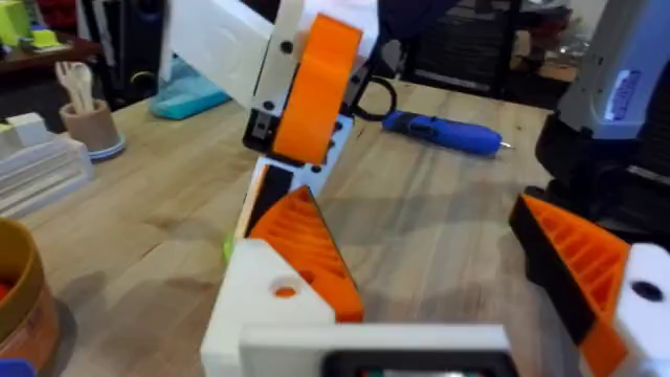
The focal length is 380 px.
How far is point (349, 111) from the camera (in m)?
0.243
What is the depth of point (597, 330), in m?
0.108
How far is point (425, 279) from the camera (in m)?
0.402
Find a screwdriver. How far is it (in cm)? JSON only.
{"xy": [468, 137], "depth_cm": 62.8}
